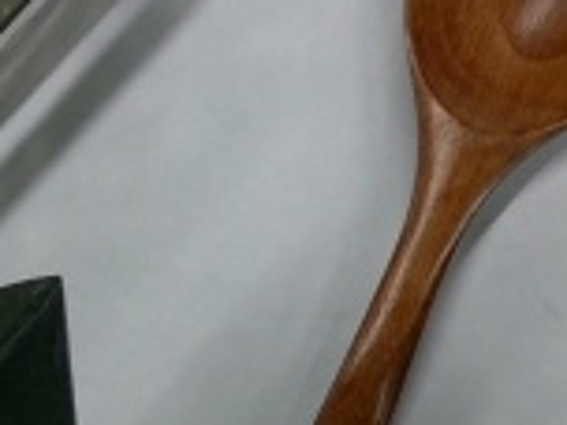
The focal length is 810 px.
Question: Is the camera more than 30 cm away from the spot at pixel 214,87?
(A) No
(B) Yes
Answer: (A) No

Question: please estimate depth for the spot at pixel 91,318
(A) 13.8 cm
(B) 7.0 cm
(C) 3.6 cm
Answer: (A) 13.8 cm

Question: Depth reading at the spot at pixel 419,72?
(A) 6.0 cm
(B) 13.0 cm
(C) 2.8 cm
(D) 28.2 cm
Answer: (B) 13.0 cm

